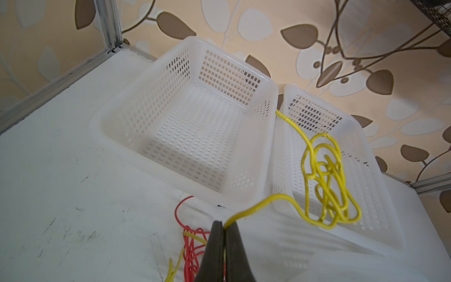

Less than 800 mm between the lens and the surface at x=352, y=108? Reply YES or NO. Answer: YES.
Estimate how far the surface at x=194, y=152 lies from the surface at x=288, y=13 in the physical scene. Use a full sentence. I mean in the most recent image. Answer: As the crow flies, the surface at x=288, y=13 to the surface at x=194, y=152 is 354 mm.
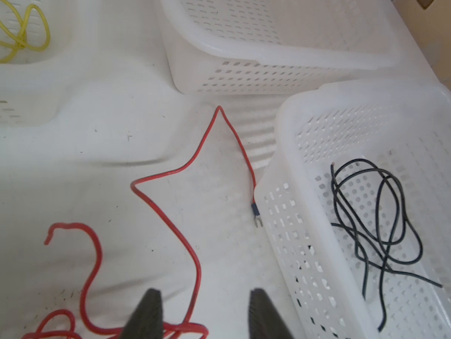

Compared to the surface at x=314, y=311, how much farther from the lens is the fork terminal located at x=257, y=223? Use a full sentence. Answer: The camera's distance to the fork terminal located at x=257, y=223 is greater than its distance to the surface at x=314, y=311 by 51 mm.
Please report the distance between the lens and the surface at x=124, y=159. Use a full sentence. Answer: The surface at x=124, y=159 appears at a camera distance of 213 mm.
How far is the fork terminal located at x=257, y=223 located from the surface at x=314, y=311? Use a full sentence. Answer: The segment joining the fork terminal located at x=257, y=223 and the surface at x=314, y=311 has a length of 82 mm.
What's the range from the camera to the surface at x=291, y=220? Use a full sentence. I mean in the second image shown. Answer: The distance from the camera to the surface at x=291, y=220 is 187 mm.
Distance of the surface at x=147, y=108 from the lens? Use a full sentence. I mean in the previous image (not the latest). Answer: The depth of the surface at x=147, y=108 is 305 mm.
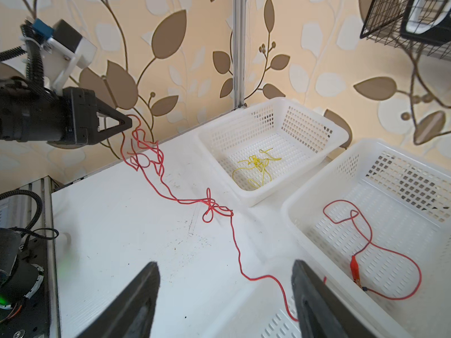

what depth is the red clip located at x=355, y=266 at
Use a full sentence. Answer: The estimated depth of the red clip located at x=355, y=266 from the camera is 363 mm.
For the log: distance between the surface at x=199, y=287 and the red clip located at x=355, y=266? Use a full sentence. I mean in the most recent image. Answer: The estimated distance from the red clip located at x=355, y=266 to the surface at x=199, y=287 is 298 mm.
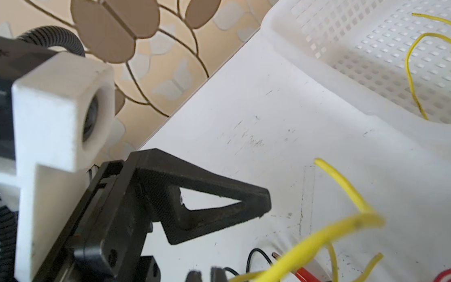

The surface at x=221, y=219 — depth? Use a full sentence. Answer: From the viewpoint of this photo, the surface at x=221, y=219 is 176 mm away.
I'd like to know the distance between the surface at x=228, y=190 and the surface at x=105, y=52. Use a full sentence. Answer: distance from the surface at x=228, y=190 to the surface at x=105, y=52 is roughly 445 mm
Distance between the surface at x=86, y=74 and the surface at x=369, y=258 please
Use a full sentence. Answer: The distance separating the surface at x=86, y=74 and the surface at x=369, y=258 is roughly 274 mm.
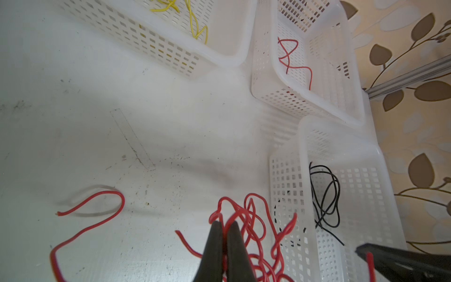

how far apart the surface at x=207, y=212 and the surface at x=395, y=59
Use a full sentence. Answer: distance from the surface at x=207, y=212 to the surface at x=395, y=59 is roughly 794 mm
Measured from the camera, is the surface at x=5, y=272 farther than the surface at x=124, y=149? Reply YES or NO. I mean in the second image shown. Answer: NO.
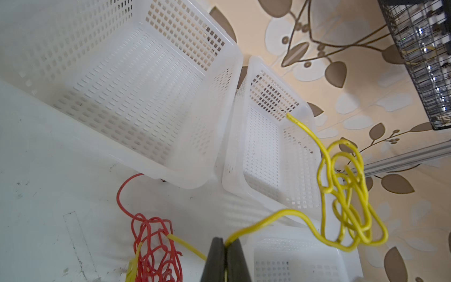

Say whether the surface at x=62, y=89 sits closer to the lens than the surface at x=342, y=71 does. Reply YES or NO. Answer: YES.
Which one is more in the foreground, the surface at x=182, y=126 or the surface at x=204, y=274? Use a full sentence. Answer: Looking at the surface at x=182, y=126 and the surface at x=204, y=274, the camera sits closer to the surface at x=204, y=274.
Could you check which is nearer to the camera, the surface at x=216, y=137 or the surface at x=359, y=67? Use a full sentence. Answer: In the depth comparison of the surface at x=216, y=137 and the surface at x=359, y=67, the closer one is the surface at x=216, y=137.
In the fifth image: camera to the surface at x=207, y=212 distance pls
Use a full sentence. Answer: The range from the camera to the surface at x=207, y=212 is 234 mm.
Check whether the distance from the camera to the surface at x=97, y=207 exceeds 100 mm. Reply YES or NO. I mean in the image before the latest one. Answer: YES.
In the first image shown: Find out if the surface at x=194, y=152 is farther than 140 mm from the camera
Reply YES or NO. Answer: YES.
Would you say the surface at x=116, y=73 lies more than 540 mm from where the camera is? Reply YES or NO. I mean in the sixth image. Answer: NO.
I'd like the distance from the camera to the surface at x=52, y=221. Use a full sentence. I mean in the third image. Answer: From where the picture was taken, the surface at x=52, y=221 is about 481 mm away.
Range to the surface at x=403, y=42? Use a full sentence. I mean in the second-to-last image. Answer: The depth at the surface at x=403, y=42 is 500 mm.
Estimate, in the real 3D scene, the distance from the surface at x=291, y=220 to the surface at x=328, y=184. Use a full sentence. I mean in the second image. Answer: The distance separating the surface at x=291, y=220 and the surface at x=328, y=184 is roughly 136 mm.
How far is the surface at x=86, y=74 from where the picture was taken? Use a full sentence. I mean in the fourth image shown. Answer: The surface at x=86, y=74 sits 84 mm from the camera.
